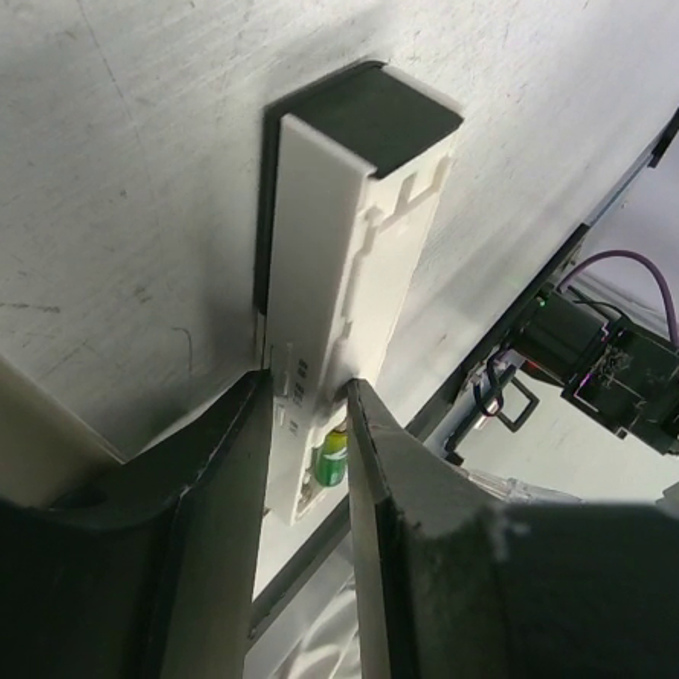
Sorting objects by depth in ascending order, with depth measured from the camera, which comes first, the remote at [337, 251] or the slotted battery at [330, 458]?
[A] the remote [B] the slotted battery
A

Of the slotted battery at [330, 458] and the remote at [337, 251], is the slotted battery at [330, 458] the one that isn't nearer the camera?
[A] no [B] yes
B

